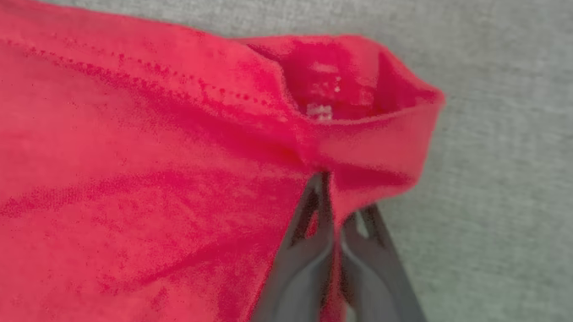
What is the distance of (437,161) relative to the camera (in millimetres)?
110

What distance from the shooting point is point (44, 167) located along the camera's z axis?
12.2cm

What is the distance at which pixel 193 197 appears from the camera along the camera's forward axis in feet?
0.387

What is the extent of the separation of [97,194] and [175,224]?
0.077ft

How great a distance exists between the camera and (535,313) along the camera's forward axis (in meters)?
0.107

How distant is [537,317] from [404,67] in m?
0.079

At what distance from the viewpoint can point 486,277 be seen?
0.356 feet

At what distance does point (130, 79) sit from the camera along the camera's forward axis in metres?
0.118

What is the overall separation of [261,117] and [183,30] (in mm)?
33

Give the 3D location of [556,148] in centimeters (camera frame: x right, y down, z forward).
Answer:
(7.4, -0.4, 10.6)

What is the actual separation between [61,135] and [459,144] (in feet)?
0.362

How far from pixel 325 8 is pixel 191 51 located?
38mm

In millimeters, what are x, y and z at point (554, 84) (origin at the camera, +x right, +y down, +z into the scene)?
(74, -21, 106)

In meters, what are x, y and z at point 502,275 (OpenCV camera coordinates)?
(0.060, 0.032, 0.108)

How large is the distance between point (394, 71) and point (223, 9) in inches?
1.98

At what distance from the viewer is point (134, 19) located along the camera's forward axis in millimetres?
119

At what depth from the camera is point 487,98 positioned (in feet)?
0.354

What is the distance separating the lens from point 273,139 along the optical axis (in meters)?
0.112
